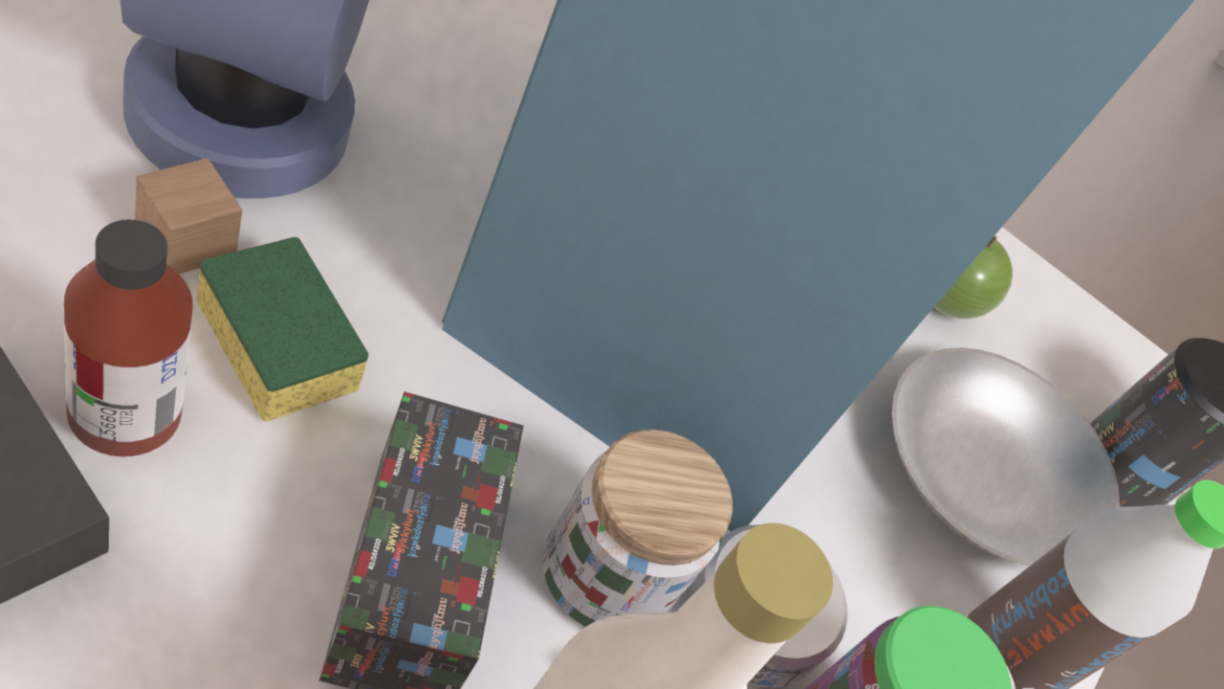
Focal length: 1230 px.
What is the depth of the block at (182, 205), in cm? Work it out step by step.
Actual size ~ 5.6 cm
Edge pixels: (159, 170), (216, 255)
Size in the image = sqrt((216 - 159)**2 + (255 - 170)**2) = 102 px
Depth = focal length * actual size / size in the image = 1230 * 5.6 / 102 = 67.5 cm
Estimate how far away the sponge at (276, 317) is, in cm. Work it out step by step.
Actual size ~ 9.7 cm
Edge pixels: (241, 251), (323, 402)
Size in the image = sqrt((323 - 241)**2 + (402 - 251)**2) = 172 px
Depth = focal length * actual size / size in the image = 1230 * 9.7 / 172 = 69.4 cm
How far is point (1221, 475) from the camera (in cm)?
205.1
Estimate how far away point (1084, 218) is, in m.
2.36
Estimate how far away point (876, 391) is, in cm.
83.2
